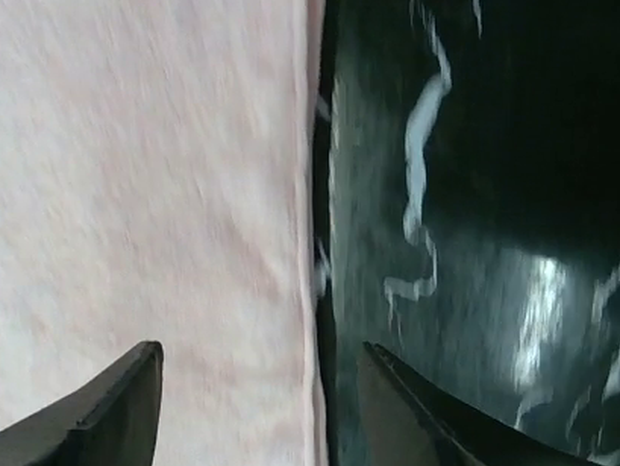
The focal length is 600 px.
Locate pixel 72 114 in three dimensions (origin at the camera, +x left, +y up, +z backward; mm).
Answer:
(93, 46, -228)

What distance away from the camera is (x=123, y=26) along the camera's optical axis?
209 millimetres

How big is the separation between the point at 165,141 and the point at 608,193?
0.477ft

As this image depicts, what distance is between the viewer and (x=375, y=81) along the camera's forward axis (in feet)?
0.59

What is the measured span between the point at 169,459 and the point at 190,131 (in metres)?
0.16

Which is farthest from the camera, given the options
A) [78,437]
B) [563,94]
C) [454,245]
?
[454,245]

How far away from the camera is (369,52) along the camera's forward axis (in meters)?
0.18

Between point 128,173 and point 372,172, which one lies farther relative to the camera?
point 128,173

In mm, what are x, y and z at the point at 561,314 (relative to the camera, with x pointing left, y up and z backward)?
(-75, -25, -182)

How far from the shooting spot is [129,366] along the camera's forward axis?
0.399 feet

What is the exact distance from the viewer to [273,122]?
0.20 metres

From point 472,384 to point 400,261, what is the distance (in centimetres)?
4.9

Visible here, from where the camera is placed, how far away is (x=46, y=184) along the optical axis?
0.805 ft

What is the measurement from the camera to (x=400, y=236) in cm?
19.5

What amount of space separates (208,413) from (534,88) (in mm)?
180

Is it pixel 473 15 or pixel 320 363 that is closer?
pixel 473 15

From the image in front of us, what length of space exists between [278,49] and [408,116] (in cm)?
4.6

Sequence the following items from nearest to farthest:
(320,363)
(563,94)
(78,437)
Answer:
(78,437), (563,94), (320,363)

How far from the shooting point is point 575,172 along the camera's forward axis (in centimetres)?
16.8

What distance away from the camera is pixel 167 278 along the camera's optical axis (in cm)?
23.7

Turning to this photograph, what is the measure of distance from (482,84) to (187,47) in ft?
0.32

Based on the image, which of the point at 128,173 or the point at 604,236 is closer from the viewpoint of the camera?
the point at 604,236

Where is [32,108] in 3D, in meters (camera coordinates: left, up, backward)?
(0.112, 0.050, -0.235)
